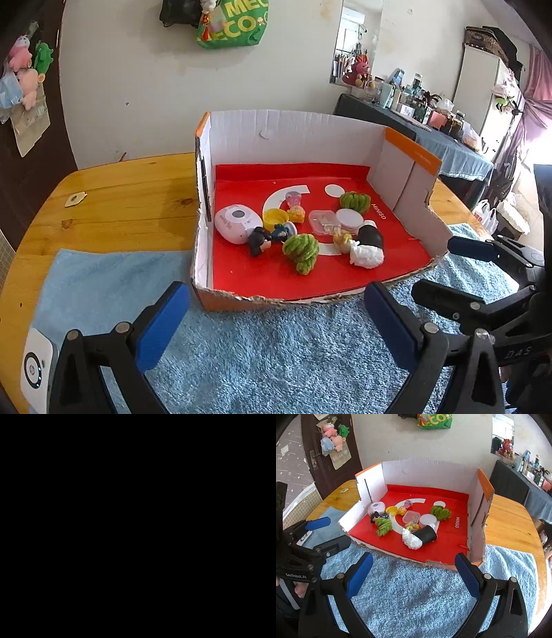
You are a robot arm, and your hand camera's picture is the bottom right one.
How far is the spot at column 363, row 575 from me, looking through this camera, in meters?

0.080 m

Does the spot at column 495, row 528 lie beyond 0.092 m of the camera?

Yes

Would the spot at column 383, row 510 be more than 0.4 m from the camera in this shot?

No

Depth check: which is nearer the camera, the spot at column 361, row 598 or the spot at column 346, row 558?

The spot at column 361, row 598

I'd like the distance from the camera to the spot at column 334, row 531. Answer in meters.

0.242 m

